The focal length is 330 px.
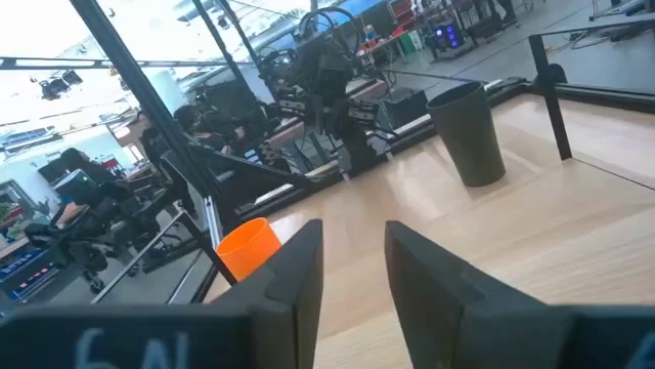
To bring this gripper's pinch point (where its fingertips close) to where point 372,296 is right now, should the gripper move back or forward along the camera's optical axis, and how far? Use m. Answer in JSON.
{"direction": "forward", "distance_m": 0.203}

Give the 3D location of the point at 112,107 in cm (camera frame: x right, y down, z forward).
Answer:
(-252.4, -89.8, 388.7)

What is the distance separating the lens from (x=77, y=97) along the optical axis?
146.40 inches

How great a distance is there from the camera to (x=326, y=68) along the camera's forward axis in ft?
1.878

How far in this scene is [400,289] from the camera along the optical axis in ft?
0.296

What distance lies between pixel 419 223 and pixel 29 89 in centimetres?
458.7

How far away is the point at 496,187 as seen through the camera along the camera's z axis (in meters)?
0.452

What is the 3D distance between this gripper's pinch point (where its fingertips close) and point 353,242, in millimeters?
405

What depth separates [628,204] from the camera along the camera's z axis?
26.3cm

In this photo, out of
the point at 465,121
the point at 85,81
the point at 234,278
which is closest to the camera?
the point at 465,121

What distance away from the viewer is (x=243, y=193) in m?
0.849

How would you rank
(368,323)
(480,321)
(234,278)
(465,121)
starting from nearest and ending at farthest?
(480,321)
(368,323)
(465,121)
(234,278)

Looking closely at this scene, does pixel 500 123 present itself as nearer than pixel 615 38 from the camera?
Yes

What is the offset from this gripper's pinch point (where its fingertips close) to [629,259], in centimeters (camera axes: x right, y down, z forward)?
(19.5, 3.3, 11.4)

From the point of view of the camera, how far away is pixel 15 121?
3.444m

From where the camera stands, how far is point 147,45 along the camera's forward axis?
3.935 m

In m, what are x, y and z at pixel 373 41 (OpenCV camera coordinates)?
(0.632, -1.926, 4.508)

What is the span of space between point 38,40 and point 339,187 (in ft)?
13.799

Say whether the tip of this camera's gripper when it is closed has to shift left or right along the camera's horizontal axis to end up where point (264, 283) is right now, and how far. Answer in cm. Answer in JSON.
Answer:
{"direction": "left", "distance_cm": 2.3}

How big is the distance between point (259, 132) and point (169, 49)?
2.600 meters

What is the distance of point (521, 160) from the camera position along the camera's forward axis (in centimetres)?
47.9

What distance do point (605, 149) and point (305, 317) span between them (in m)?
0.496

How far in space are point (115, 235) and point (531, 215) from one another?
0.857m

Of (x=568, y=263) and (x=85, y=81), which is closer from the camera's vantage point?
(x=568, y=263)

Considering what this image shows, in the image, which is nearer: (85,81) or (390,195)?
(390,195)

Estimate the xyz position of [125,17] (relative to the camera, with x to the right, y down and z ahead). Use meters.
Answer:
(-2.323, -1.910, 3.809)

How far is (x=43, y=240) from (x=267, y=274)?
86.9 cm
